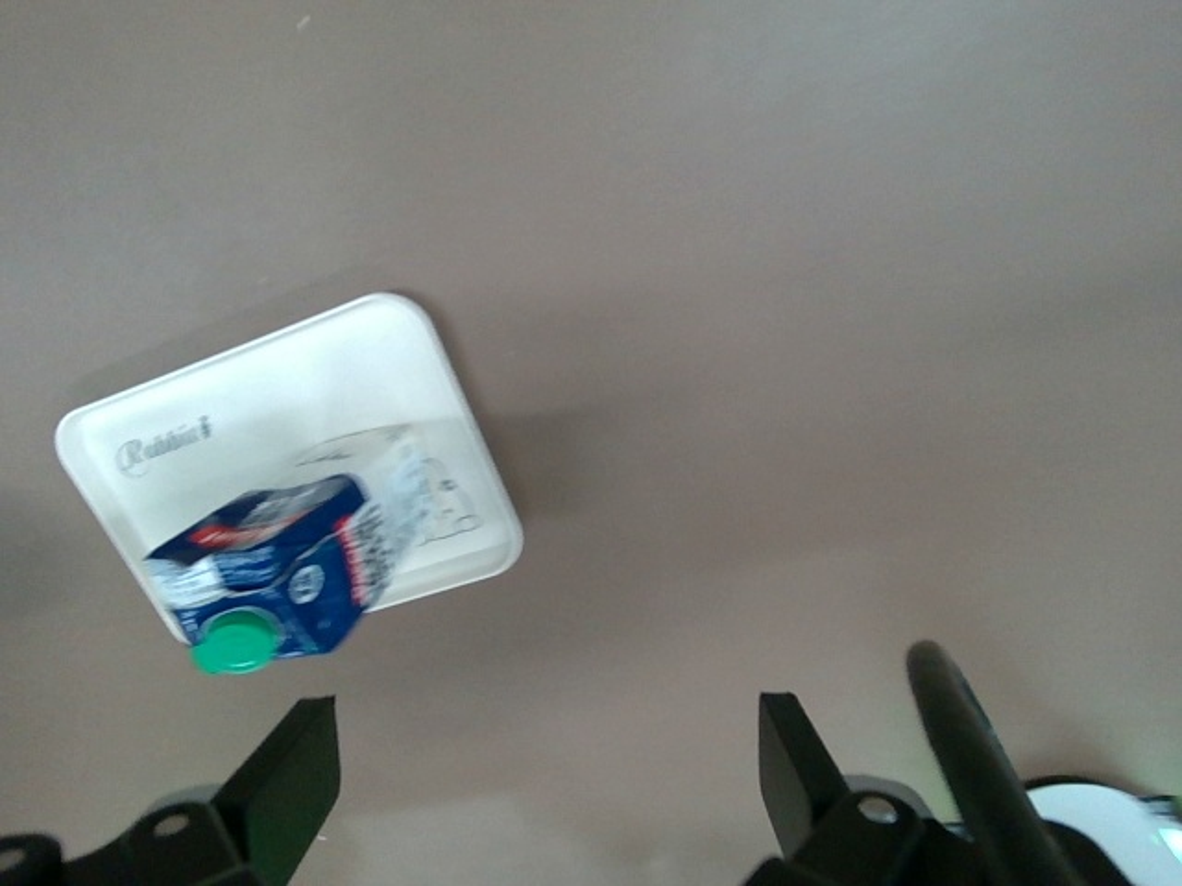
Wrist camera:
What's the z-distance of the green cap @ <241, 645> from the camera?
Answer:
0.323 m.
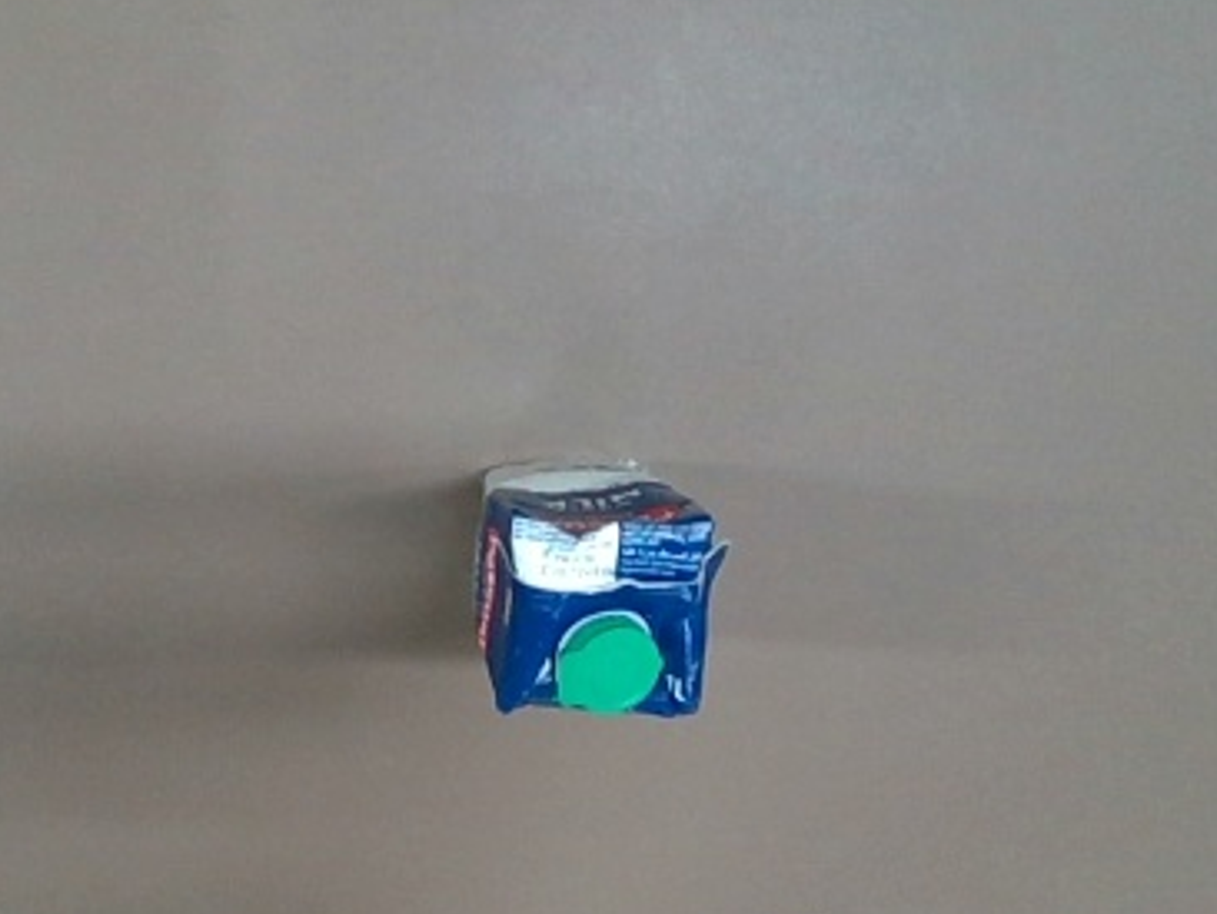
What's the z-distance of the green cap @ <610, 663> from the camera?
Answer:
0.414 m.
